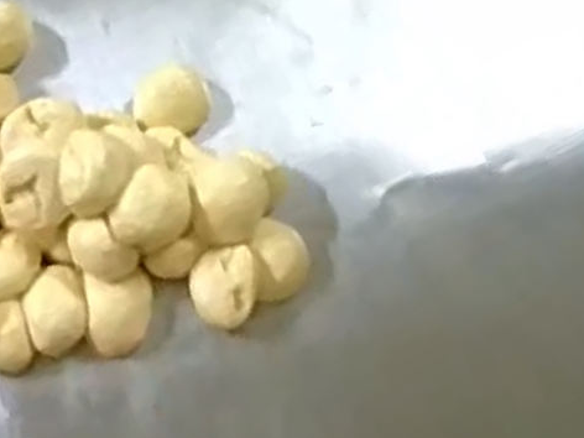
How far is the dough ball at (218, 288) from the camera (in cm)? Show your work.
Opposite edges: (225, 246), (225, 331)
Real span ~ 5.4 cm
Apparent span = 331 - 246 = 85 px
Focal length ~ 980 px
Depth = focal length * real span / apparent span = 980 * 5.4 / 85 = 62.3 cm
